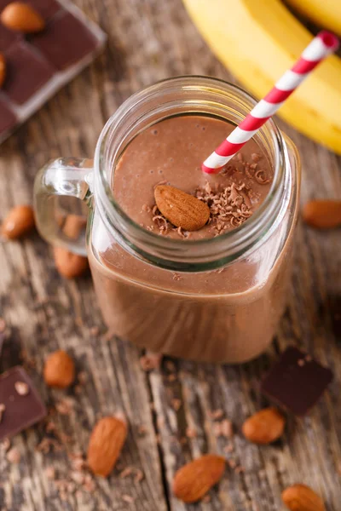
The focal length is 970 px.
Operator: What's the camera depth reading for the chocolate chunk seen at <296, 381>, in inches? Just the number.
Robot: 17.1
Operator: Tell me the distance between the chocolate chunk seen at <296, 381> and the red and white striped straw seen at <272, 100>. (in inches) Just the number.
Robot: 6.4
Operator: From the camera's point of view, is the scattered almond seen at <106, 444> or the red and white striped straw seen at <272, 100> farther away?
Robot: scattered almond
Operator: Guess how far the surface at <299, 330> is from the lens. (in inches) Just the number.
Robot: 17.9
Operator: For this image, determine the depth of the surface at <74, 376>. (in inches) Just the number.
Robot: 17.6
Operator: Does the surface at <187, 382> or the glass mason jar seen at <178, 271> sit farther from the camera?
Robot: surface at <187, 382>
Operator: I'd like the distance from the camera to the surface at <97, 94>. (in inches) Just the number.
Robot: 19.0
